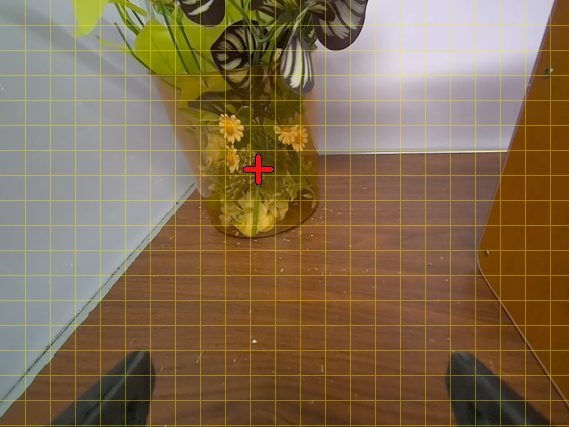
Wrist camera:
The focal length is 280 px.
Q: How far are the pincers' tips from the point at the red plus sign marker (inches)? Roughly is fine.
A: 8 inches
